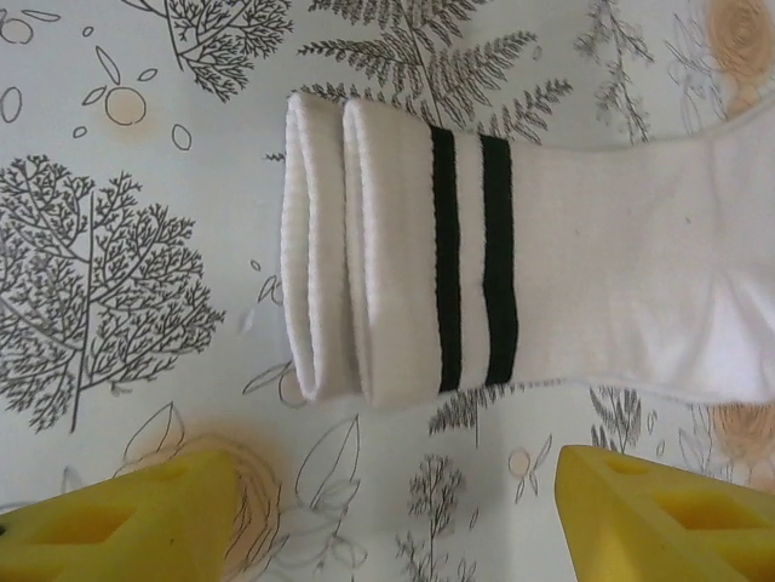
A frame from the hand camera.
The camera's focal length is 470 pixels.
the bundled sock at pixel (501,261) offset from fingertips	right 3 centimeters, up 2 centimeters, forward 6 centimeters
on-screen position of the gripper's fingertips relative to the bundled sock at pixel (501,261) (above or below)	below
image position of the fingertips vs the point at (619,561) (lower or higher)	higher
